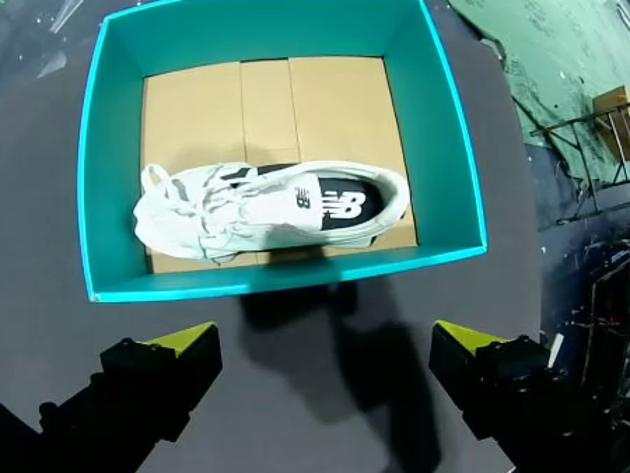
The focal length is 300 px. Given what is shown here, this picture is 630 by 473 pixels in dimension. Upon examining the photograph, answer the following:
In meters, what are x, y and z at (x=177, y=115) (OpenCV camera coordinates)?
(-0.183, -0.157, 0.338)

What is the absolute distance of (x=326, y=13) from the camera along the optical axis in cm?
27.5

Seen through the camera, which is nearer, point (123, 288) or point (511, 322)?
point (123, 288)

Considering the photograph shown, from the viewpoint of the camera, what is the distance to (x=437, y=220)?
0.328 m

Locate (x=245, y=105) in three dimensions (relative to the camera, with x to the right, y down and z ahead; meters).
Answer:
(-0.091, -0.169, 0.352)

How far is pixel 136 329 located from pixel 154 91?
32.2 cm

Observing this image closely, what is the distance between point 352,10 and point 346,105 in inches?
5.24

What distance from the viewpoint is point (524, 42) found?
1.371 m

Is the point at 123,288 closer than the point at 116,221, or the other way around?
the point at 123,288

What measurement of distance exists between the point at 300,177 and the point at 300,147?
0.366 ft

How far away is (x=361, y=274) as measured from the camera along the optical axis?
23.1cm

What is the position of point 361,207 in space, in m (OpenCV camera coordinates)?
(0.051, -0.032, 0.322)

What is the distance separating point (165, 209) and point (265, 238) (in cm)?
10.8

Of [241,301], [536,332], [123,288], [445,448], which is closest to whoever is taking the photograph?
[123,288]

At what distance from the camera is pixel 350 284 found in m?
0.375

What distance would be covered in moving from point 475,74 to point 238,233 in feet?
1.588

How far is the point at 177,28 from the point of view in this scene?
0.253 metres

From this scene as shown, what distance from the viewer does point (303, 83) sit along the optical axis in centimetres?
36.4

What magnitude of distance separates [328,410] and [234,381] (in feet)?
0.447

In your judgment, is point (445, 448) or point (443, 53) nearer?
point (443, 53)

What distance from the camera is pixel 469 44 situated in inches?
16.64

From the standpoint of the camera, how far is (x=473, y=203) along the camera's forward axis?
25.4 cm

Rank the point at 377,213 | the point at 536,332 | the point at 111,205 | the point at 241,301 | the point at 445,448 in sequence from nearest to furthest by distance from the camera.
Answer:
the point at 111,205
the point at 377,213
the point at 241,301
the point at 445,448
the point at 536,332
